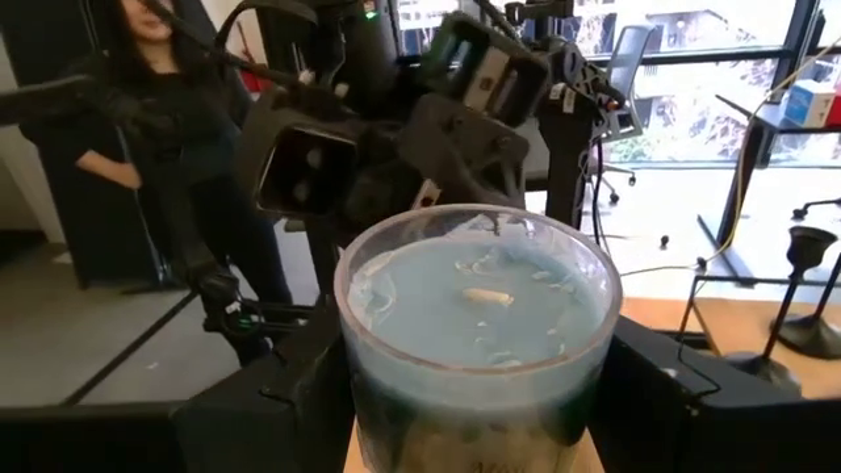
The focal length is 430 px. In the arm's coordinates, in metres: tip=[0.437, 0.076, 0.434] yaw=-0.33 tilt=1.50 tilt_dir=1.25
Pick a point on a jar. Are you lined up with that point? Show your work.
Jar: pixel (476, 327)
Going straight down, the gripper lands at: (469, 309)
Offset right in the image ≈ -0.001 m
Offset up in the image ≈ -0.029 m
Image right, in the arm's axes = (cos(yaw), sin(yaw)) = (cos(-0.33), sin(-0.33)) = (0.946, -0.324)
Image up, in the arm's axes = (-sin(yaw), cos(yaw)) = (0.324, 0.946)
Move = offset right * image right + offset up * image up = -0.001 * (0.946, -0.324) + (-0.029) * (0.324, 0.946) = (-0.010, -0.027) m
Target = tip + move = (0.437, 0.076) + (-0.010, -0.027) = (0.427, 0.049) m
Length of the move = sqrt((-0.010)^2 + (-0.027)^2) = 0.029 m
Lined up (within 0.02 m)? 0.029 >= 0.02, so no
